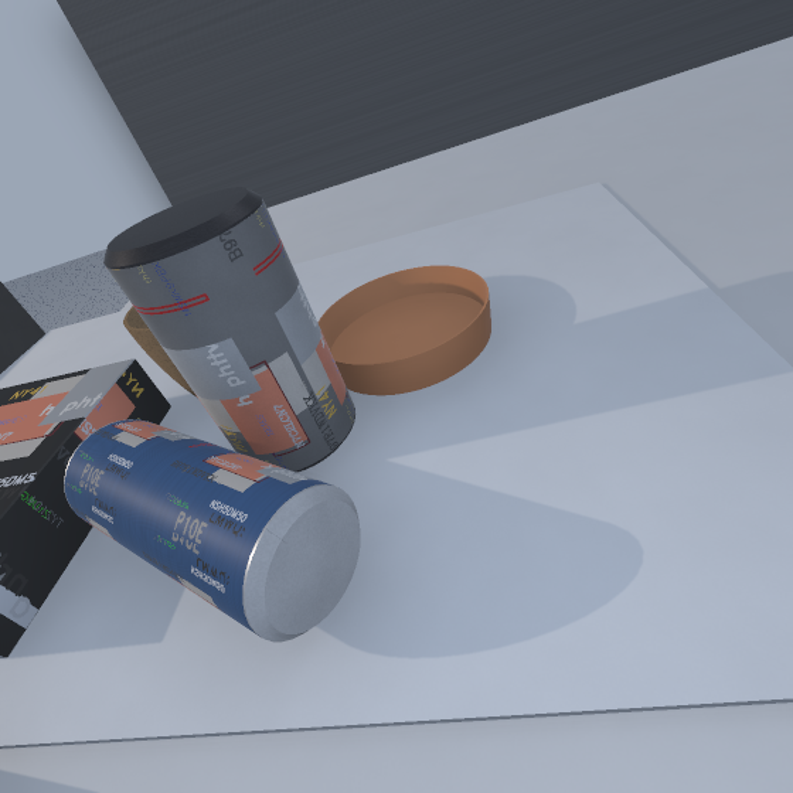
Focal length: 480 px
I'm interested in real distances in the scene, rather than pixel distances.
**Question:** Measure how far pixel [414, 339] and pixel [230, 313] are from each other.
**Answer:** 5.4 inches.

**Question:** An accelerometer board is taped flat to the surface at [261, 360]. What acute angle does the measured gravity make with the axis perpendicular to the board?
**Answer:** 90°.

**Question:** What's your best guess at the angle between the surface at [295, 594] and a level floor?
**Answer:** 90°.

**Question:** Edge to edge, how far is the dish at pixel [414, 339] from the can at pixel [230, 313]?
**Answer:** 0.2 inches.

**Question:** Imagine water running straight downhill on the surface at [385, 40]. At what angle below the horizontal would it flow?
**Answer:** 90°.

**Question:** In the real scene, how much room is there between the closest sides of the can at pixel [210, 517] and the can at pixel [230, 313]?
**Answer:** 0.3 inches.

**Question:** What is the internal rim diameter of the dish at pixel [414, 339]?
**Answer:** 4.2 inches.

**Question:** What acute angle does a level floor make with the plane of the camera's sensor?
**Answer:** 53°.

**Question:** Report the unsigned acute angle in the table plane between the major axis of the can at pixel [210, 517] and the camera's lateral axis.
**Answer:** 32°.

